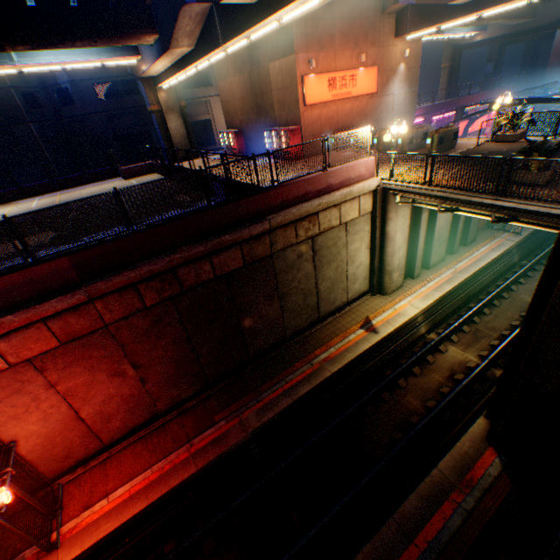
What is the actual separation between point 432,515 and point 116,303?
34.8 feet

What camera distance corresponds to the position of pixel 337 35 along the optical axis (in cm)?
1761

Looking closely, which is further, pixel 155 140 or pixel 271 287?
pixel 155 140

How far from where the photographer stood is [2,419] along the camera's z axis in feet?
26.0

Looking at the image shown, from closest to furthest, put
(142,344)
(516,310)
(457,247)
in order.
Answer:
(142,344) → (516,310) → (457,247)

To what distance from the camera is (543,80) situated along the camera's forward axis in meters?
42.7

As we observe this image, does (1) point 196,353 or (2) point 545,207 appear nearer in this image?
(2) point 545,207

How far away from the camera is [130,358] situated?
939 centimetres

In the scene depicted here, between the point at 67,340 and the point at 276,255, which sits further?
the point at 276,255

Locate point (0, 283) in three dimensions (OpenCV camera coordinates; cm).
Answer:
(-692, 10, 693)

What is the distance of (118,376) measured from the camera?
939 centimetres

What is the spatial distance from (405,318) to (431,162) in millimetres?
7157

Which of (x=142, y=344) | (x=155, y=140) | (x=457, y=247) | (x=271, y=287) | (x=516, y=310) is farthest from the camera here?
(x=155, y=140)

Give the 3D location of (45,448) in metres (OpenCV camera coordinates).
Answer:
(-7.47, 5.38, 8.94)

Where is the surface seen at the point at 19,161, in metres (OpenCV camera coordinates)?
(-27.27, -12.42, 29.33)

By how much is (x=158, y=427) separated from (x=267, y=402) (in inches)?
168

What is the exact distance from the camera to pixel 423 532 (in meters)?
7.20

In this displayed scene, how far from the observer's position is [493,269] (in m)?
17.5

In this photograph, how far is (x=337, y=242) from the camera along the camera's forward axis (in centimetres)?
1285

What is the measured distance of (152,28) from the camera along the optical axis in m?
15.3

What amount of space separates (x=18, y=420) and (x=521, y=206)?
53.7 feet

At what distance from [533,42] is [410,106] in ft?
191

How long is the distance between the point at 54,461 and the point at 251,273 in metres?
9.05
